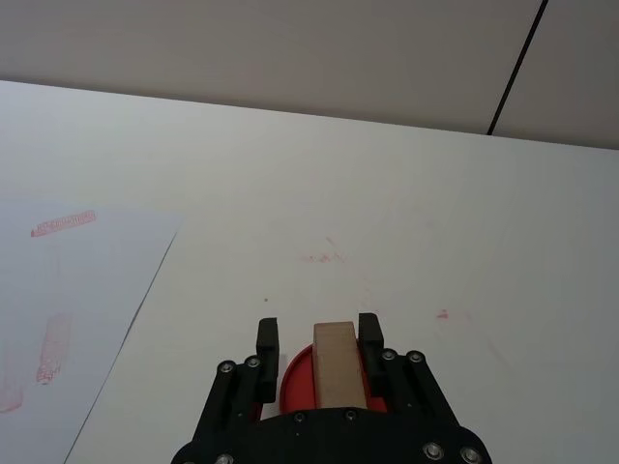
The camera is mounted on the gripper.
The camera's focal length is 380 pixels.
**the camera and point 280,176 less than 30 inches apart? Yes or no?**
yes

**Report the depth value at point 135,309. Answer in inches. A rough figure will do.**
around 9 inches

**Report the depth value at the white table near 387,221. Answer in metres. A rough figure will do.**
around 0.29 metres

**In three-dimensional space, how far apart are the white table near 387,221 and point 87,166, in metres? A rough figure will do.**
around 0.25 metres

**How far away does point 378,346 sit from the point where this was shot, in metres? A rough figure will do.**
around 0.16 metres

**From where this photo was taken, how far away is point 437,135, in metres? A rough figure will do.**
around 0.38 metres

